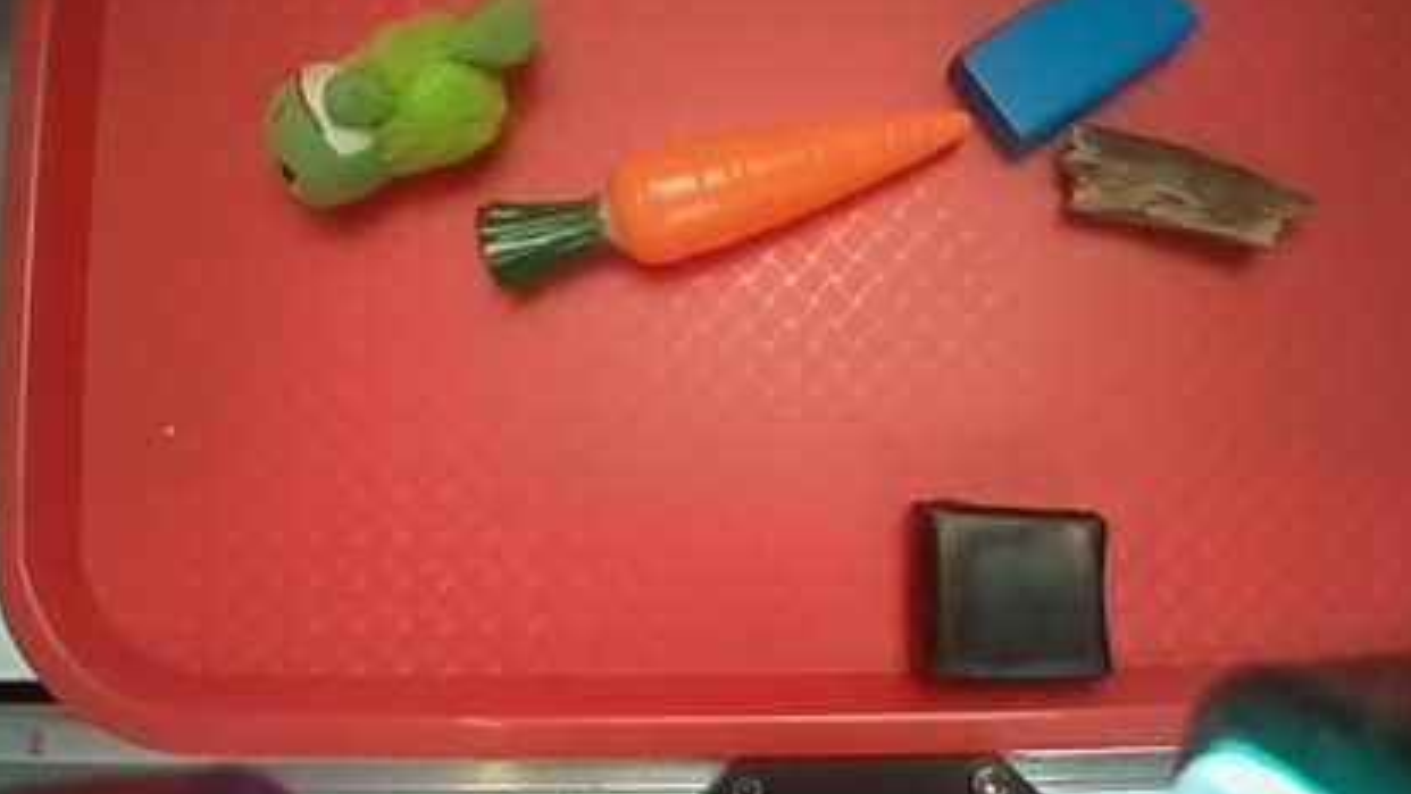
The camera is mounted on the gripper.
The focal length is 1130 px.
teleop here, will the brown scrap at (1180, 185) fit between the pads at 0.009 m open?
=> No
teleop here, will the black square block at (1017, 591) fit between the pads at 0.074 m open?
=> Yes
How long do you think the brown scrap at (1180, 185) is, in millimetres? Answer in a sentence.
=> At its longest, the brown scrap at (1180, 185) measures roughly 63 mm.
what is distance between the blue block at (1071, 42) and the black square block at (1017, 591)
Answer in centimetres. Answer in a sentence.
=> Measured in 3D, the distance from the blue block at (1071, 42) to the black square block at (1017, 591) is 14.2 cm.
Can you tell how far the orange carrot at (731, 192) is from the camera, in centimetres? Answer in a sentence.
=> Looking through the camera, the orange carrot at (731, 192) is about 27.3 cm away.
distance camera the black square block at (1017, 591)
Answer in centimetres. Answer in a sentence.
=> Relative to the camera, the black square block at (1017, 591) sits at a depth of 26.6 cm.
